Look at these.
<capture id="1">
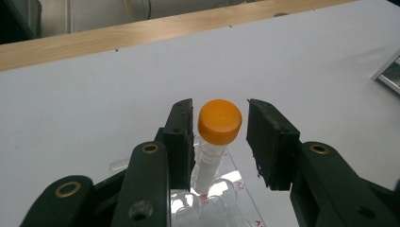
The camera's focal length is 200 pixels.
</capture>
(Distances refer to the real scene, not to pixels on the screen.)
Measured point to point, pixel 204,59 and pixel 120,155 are 18.1 cm apart.
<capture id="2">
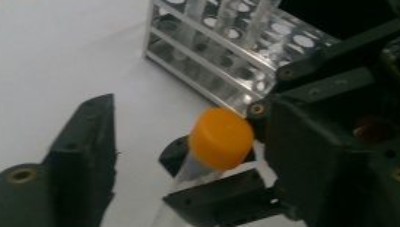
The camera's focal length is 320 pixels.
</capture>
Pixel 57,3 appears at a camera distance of 37.3 cm.
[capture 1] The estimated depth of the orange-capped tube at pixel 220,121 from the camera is 8.6 cm.
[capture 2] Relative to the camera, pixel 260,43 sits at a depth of 28.0 cm.
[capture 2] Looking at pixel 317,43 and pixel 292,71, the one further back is pixel 317,43.
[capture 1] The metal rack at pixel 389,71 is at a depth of 27.8 cm.
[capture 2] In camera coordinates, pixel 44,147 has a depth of 23.4 cm.
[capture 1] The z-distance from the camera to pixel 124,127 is 22.8 cm.
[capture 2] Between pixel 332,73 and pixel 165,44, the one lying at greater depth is pixel 165,44.
